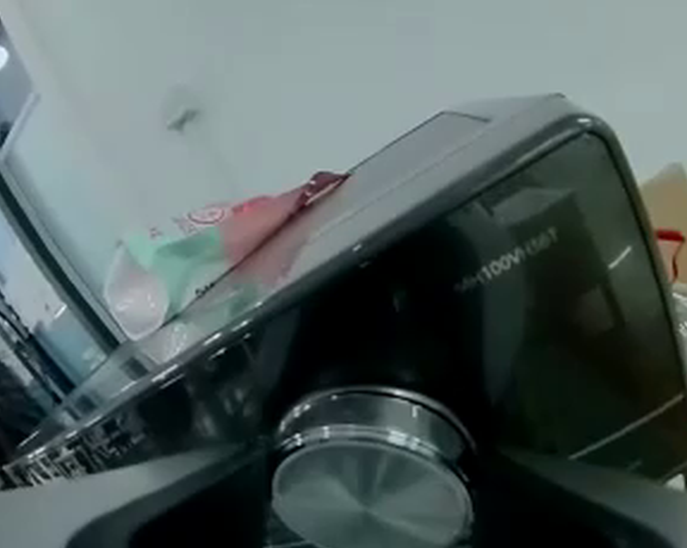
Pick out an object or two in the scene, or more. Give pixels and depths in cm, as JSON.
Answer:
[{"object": "dial", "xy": [370, 499], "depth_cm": 8.9}]

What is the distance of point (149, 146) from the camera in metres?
0.897

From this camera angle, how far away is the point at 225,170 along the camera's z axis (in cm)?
88.8

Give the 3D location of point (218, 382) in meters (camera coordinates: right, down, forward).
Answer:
(-0.043, 0.037, 0.116)

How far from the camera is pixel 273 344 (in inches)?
3.87

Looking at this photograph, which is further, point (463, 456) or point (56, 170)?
point (56, 170)

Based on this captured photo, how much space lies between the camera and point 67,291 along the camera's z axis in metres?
1.579

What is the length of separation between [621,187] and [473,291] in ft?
0.146

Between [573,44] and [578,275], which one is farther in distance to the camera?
[573,44]

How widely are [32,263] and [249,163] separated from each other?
5.443 feet

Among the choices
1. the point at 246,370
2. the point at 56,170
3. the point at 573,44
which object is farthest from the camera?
the point at 56,170

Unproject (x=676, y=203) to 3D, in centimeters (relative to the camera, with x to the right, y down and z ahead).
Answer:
(78.5, -17.0, 64.6)

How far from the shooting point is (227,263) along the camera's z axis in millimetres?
308

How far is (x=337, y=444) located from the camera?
8.3 centimetres

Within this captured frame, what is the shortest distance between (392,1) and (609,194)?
799 millimetres

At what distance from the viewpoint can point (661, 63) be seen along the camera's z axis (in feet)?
1.835

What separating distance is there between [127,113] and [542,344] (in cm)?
111.3

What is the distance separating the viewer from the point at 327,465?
0.282ft
